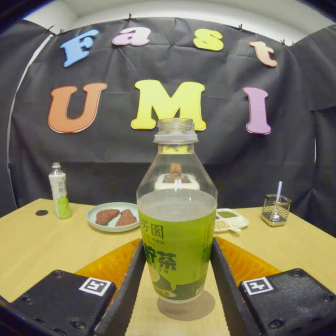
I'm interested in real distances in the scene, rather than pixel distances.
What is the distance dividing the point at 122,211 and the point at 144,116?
1.551ft

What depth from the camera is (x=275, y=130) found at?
75.1cm

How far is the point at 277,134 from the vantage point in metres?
0.753

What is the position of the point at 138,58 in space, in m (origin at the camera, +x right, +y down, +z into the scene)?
(-0.170, -0.665, 0.683)

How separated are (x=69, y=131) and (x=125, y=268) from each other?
0.787 metres

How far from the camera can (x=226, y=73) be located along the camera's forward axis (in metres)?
0.723

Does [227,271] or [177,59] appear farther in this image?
[177,59]

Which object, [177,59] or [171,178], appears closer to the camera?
[171,178]

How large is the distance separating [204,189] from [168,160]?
1.35 inches

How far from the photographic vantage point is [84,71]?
0.660 m

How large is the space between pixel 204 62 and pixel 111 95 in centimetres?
53.1

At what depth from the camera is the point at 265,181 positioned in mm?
772

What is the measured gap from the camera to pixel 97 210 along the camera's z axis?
569 millimetres

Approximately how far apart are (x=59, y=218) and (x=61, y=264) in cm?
28.2

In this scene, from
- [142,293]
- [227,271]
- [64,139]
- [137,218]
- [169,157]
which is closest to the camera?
[227,271]

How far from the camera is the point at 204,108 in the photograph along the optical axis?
2.418 ft

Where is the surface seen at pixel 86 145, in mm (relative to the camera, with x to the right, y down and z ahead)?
(-372, -121, 696)

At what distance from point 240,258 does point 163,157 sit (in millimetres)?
102

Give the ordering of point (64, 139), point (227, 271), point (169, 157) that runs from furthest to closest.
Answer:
point (64, 139) > point (169, 157) > point (227, 271)

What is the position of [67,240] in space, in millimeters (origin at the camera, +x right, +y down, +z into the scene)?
(-289, 226, 364)

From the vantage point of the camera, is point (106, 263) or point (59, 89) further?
point (59, 89)

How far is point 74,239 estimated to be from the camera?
0.374 m

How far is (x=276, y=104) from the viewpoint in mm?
734
